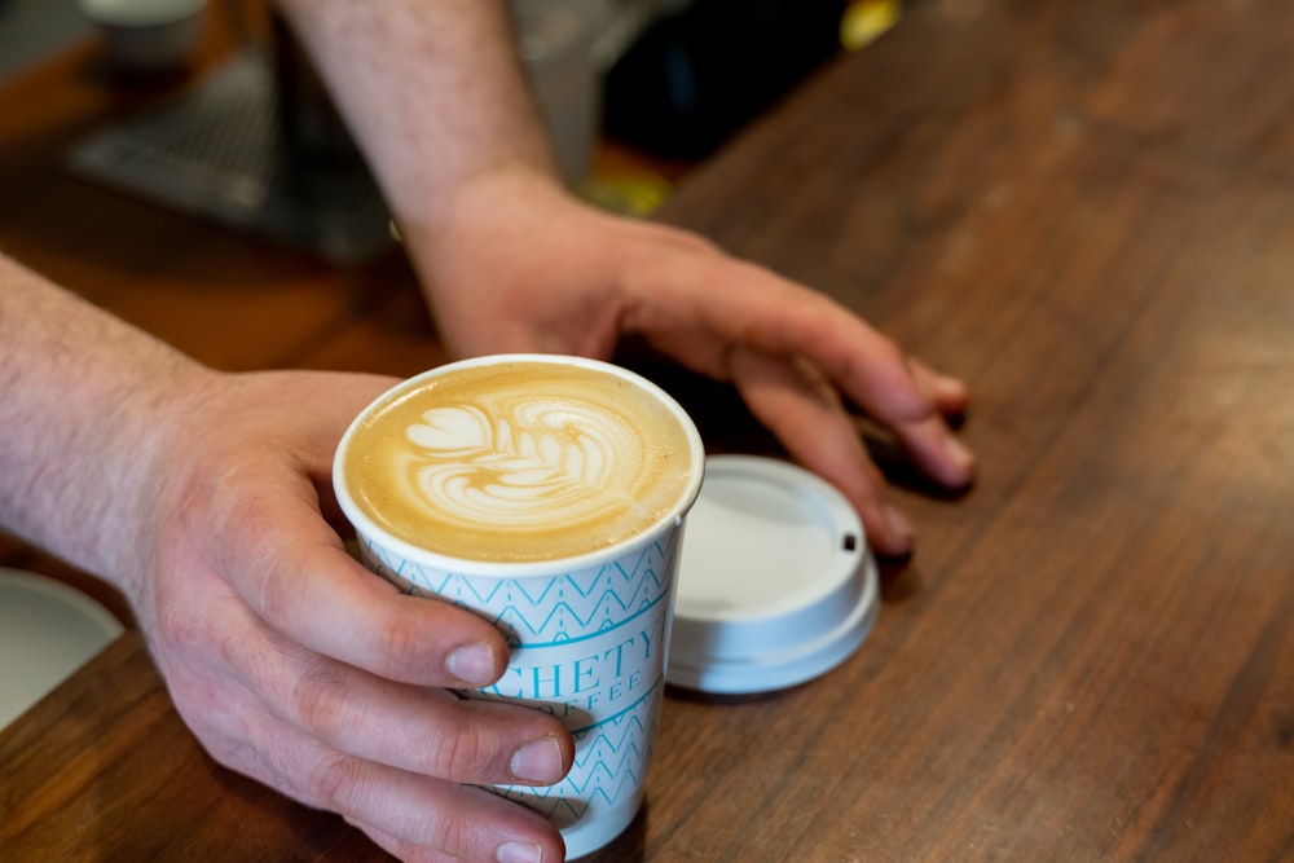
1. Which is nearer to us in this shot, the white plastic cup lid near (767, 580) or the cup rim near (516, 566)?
The cup rim.
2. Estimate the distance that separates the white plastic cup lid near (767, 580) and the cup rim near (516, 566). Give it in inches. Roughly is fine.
~6 inches.
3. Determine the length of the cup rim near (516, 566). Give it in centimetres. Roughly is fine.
~8 centimetres.
